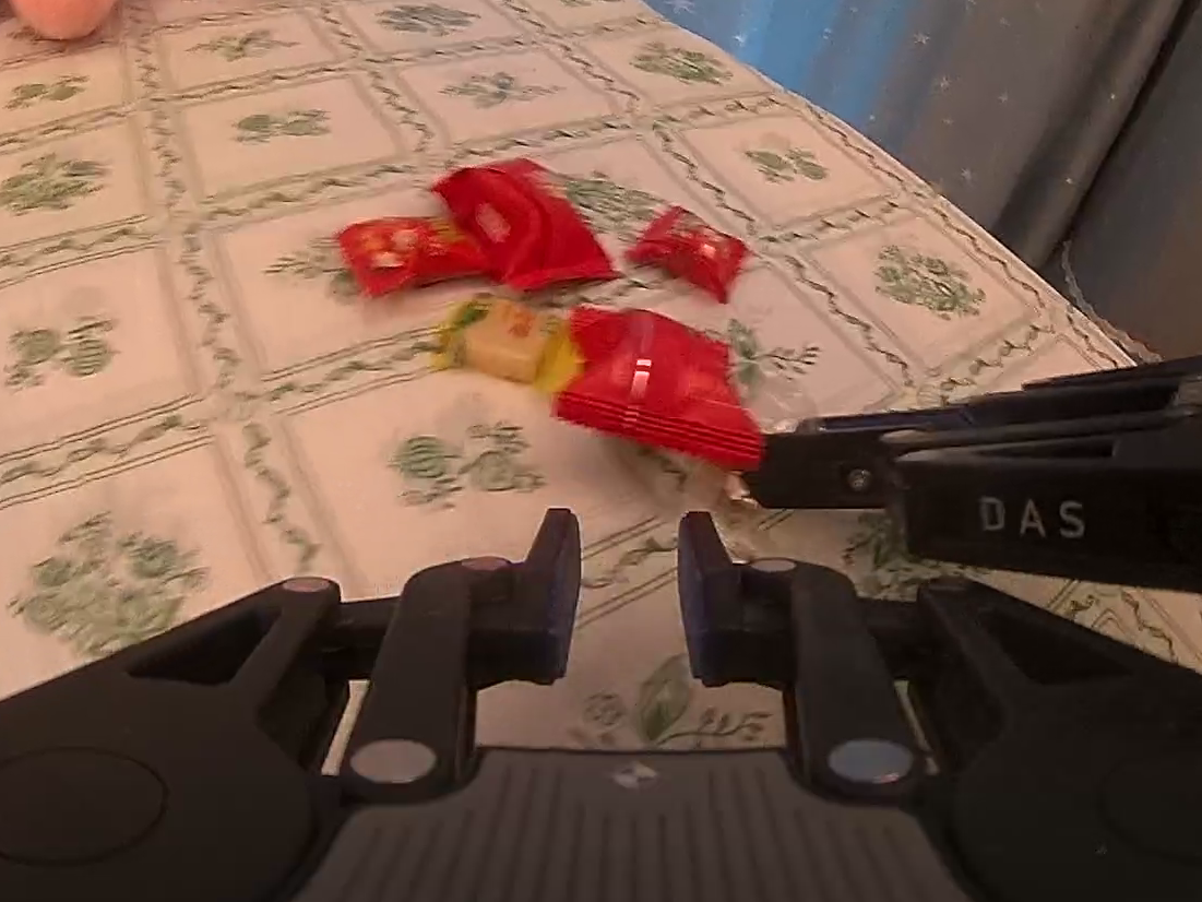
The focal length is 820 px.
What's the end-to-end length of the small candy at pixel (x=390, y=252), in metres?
It comes to about 0.040 m.

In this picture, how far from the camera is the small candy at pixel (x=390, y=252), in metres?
Looks like 0.246 m.

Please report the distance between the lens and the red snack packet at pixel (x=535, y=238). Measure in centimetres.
Approximately 25.8 cm.

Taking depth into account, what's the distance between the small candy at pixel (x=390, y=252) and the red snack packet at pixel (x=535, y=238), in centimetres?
Just about 4.6 cm.

